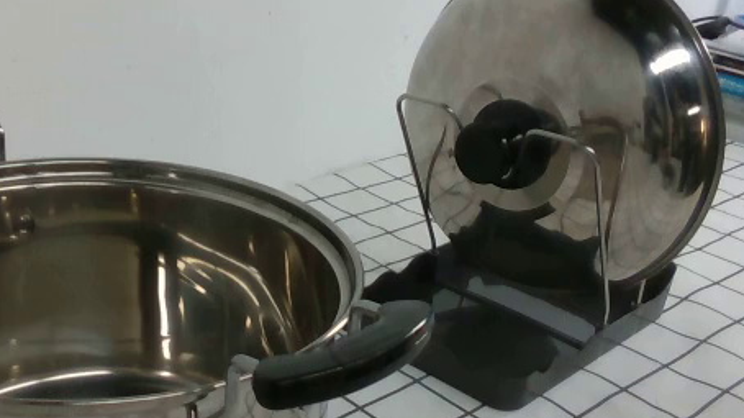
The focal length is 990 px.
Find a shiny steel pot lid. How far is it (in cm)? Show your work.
Position in the image: (561, 41)
Edge pixels: (407, 124), (722, 110)
Apparent size = √((722 - 407)² + (124 - 110)²) = 315 px
Real size ≈ 18.7 cm
Depth = focal length · real size / apparent size = 990 · 18.7 / 315 = 58.8 cm
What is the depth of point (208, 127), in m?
0.751
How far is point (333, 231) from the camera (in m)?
0.450
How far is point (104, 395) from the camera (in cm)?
52.3
